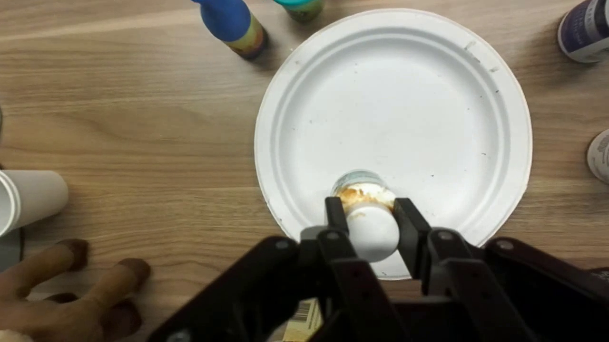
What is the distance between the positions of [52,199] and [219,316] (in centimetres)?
32.4

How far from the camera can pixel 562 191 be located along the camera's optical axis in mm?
282

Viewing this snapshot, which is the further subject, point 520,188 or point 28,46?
point 28,46

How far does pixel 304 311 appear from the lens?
281 mm

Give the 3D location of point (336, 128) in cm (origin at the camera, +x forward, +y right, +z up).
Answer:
(30.4, 2.6, 3.9)

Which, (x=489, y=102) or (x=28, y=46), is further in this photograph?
(x=28, y=46)

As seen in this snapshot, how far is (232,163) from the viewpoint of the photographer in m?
0.321

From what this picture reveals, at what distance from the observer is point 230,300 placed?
9.3cm

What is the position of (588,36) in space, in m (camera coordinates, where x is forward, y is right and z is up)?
(0.244, 0.197, 0.096)

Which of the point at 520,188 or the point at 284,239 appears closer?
the point at 284,239

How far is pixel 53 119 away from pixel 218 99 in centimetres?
17.2

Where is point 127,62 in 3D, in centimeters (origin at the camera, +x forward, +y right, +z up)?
(32.8, -16.8, 10.4)

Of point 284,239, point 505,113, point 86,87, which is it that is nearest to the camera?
point 284,239

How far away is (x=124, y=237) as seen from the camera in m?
0.344

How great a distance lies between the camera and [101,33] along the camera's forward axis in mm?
329

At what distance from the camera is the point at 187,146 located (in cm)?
32.7

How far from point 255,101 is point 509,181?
0.720 feet

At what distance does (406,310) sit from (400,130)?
223mm

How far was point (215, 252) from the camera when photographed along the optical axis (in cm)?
33.2

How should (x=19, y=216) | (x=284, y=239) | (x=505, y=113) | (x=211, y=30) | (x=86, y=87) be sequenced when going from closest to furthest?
1. (x=284, y=239)
2. (x=211, y=30)
3. (x=505, y=113)
4. (x=19, y=216)
5. (x=86, y=87)

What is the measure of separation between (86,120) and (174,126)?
0.299 ft

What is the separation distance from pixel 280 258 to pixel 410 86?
0.226 m

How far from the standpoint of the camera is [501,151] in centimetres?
27.5
